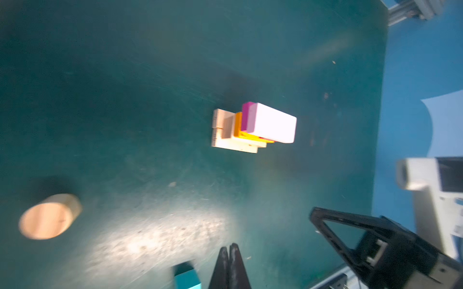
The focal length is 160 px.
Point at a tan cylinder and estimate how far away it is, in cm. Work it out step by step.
Pixel: (50, 217)
Edge pixels: (41, 202), (60, 233)
Size in the image = √((60 - 41)² + (233 - 202)²) = 36 px
Actual size ≈ 3.0 cm
Depth = focal length × actual size / size in the image = 160 × 3.0 / 36 = 13.3 cm
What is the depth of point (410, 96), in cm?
48.0
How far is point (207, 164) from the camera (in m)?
0.237
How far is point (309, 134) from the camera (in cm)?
35.3
